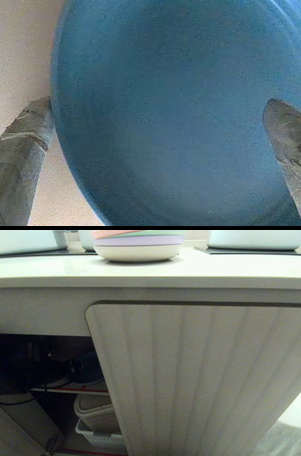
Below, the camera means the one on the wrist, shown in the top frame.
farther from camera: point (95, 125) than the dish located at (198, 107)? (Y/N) N
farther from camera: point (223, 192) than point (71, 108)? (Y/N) Y
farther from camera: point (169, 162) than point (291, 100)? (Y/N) N
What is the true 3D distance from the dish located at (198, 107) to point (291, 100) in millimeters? approximately 70 millimeters
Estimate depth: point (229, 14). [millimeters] approximately 179 millimeters
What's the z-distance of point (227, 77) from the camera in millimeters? approximately 174 millimeters
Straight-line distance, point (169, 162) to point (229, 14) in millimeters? approximately 100 millimeters
